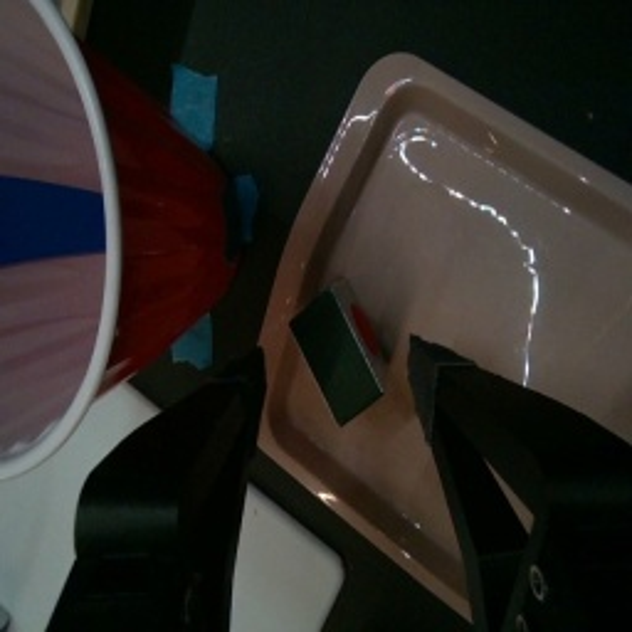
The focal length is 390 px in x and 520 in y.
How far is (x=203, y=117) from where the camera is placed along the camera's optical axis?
19.0 centimetres

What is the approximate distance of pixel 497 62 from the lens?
15.9 cm

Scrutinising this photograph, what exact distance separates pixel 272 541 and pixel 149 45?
0.201m

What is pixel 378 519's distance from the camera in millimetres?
181

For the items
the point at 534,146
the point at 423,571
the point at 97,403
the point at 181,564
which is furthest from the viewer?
the point at 97,403

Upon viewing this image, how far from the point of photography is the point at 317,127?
179 millimetres

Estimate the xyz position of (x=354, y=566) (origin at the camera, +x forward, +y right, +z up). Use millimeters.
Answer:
(195, 18, -95)

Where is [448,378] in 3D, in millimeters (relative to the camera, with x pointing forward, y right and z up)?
(109, 37, -13)

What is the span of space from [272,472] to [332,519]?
3.5 centimetres

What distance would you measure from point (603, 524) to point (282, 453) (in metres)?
0.135

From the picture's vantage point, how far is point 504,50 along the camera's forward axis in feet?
0.519

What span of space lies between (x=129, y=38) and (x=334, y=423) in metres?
0.180

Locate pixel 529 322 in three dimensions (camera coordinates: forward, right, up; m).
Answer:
(0.165, 0.091, -0.002)

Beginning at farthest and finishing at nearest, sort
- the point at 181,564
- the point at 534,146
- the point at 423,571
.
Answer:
the point at 423,571, the point at 534,146, the point at 181,564

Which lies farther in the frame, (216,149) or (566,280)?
(216,149)

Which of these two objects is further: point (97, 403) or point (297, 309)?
point (97, 403)

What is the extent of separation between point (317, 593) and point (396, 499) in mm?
58

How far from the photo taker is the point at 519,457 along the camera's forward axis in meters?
0.078

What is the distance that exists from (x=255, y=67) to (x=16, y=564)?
272mm

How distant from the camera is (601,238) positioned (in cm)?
15.6

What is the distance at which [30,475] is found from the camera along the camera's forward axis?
9.31 inches

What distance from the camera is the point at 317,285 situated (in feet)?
0.601

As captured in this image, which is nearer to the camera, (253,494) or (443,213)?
(443,213)
